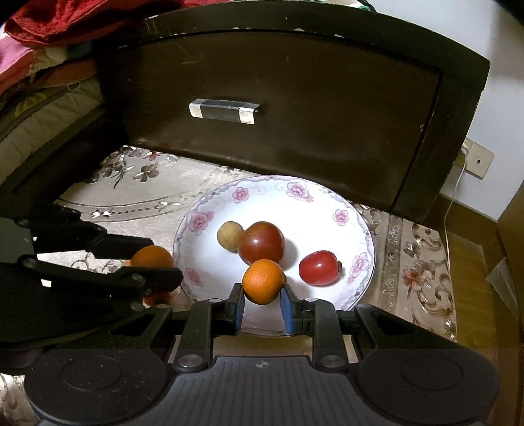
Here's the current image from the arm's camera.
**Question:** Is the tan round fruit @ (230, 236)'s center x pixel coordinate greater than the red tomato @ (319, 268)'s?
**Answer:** no

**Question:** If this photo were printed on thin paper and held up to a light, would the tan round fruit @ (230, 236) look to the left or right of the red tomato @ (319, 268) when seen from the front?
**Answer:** left

